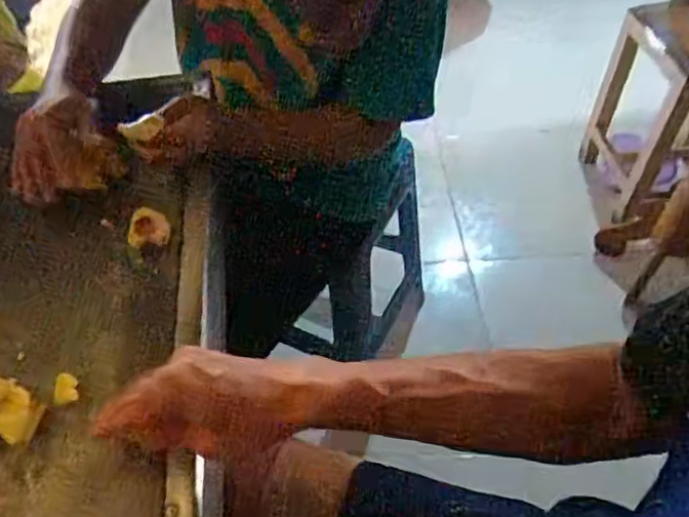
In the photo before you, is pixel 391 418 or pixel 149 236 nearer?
pixel 391 418

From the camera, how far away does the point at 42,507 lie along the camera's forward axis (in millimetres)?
434

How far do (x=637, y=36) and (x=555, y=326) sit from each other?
0.726 meters

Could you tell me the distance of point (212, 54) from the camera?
83.1 cm

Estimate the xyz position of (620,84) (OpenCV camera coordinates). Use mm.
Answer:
(706, -448, 1686)

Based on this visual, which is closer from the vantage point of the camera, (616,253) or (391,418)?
(391,418)

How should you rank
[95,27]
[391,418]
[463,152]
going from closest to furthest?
[391,418] < [95,27] < [463,152]

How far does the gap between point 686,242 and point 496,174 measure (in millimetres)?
696

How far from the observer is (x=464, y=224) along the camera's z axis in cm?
178.3

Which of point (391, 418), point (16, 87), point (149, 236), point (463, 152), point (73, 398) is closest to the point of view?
point (391, 418)

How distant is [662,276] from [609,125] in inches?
20.17

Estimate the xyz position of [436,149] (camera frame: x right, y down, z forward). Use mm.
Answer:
(280, -339, 1971)

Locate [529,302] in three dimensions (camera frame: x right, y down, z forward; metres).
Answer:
(0.458, 0.109, 1.608)

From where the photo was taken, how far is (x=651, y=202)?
163.8 cm

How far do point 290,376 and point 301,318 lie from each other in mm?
798

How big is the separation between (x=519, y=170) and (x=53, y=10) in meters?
1.415

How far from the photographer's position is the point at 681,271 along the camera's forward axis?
1.438m

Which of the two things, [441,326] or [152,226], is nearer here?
[152,226]

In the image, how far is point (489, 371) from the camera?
44.9cm

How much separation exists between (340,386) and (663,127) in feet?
4.512

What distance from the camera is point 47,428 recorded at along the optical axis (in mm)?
472

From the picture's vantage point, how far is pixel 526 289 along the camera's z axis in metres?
1.605

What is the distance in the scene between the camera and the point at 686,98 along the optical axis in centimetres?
147.1
